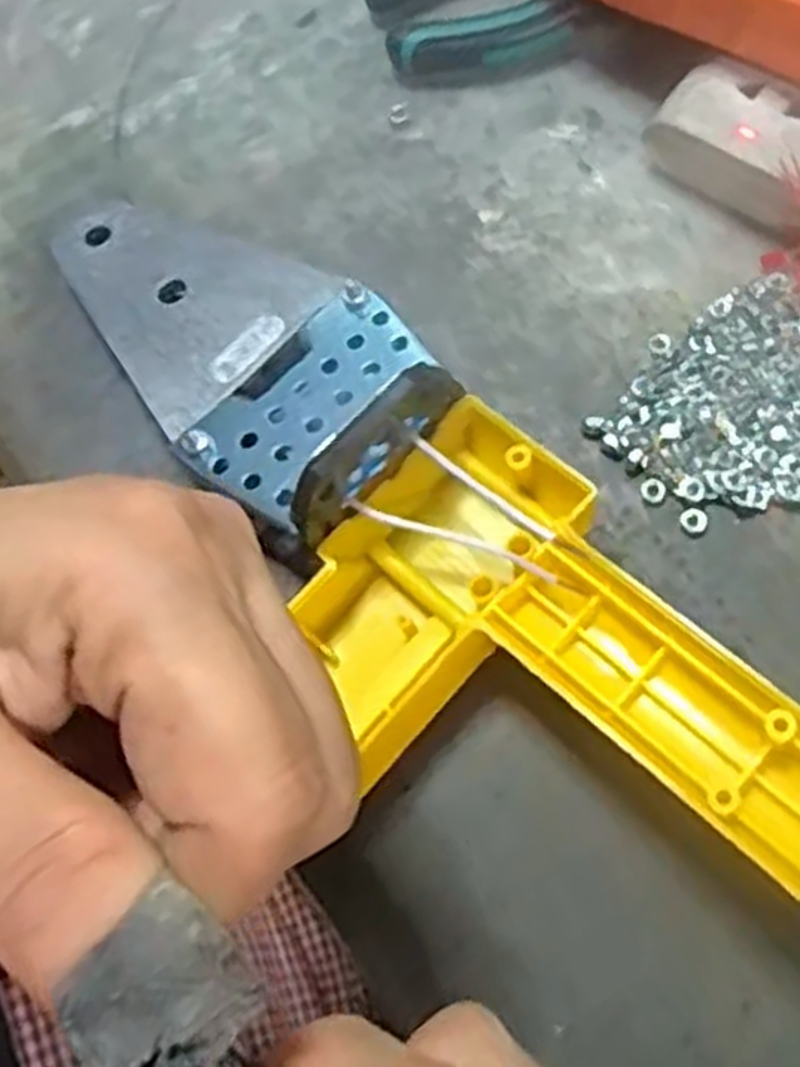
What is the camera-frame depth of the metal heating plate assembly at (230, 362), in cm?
30.0
